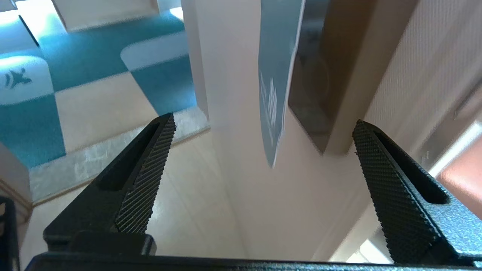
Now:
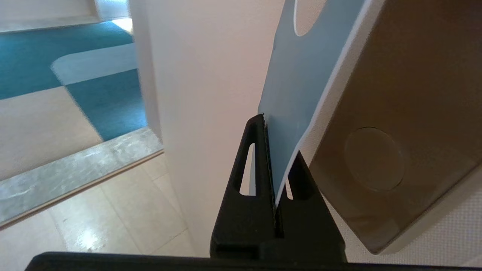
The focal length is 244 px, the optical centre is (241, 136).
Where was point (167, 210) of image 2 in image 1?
[212, 179]
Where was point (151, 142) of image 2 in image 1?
[200, 120]
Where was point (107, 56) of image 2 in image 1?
[164, 44]
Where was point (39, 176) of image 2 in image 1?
[111, 145]
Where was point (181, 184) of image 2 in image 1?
[223, 155]
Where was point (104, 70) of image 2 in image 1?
[161, 56]
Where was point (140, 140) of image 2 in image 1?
[190, 118]
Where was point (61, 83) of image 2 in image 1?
[127, 69]
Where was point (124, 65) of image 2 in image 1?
[178, 51]
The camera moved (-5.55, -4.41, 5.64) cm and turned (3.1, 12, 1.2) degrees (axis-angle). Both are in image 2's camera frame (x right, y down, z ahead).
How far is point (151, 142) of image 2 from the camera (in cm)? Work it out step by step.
Match in image 1: (200, 120)
Lens distortion: small
Corrected for the turn = (200, 120) rotated by (-3.1, -12, -1.2) degrees = (145, 134)
Parallax in y = 134 − 142 = -8 px, too small to triangulate
Estimated depth ≈ 131.3 cm
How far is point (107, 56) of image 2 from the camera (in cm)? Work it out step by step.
Match in image 1: (164, 44)
Lens distortion: small
Corrected for the turn = (164, 44) rotated by (-3.1, -12, -1.2) degrees = (103, 53)
Parallax in x = 103 − 107 = -4 px, too small to triangulate
Estimated depth ≈ 196.3 cm
